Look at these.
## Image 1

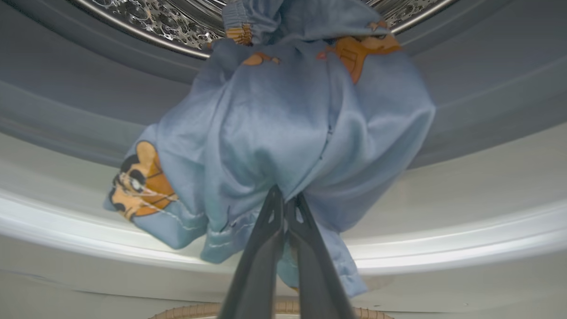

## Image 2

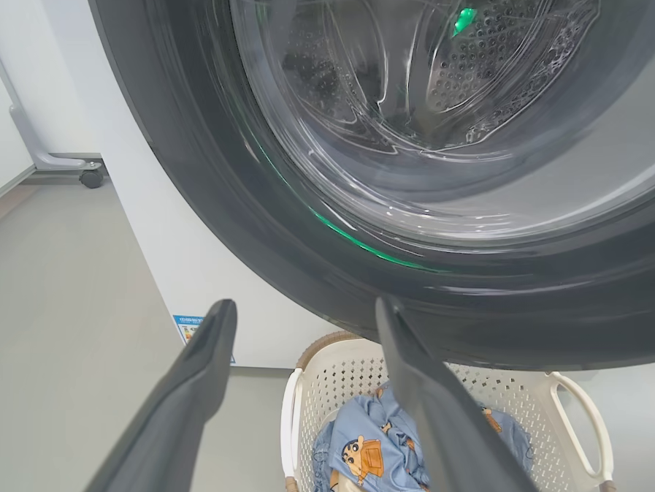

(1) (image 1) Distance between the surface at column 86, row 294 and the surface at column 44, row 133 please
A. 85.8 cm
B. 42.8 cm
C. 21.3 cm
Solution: C
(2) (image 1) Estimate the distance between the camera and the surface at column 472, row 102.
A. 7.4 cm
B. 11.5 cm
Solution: A
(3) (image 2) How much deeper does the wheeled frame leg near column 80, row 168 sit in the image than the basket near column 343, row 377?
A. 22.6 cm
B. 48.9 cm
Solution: B
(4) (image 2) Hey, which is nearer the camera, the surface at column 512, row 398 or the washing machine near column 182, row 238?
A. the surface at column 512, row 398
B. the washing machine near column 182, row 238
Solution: B
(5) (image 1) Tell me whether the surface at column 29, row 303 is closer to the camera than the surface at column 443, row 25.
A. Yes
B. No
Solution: B
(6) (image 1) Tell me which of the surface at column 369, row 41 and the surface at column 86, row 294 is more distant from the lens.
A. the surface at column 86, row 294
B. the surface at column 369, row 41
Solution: A
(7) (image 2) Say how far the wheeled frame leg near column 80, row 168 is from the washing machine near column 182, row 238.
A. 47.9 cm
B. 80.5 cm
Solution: B
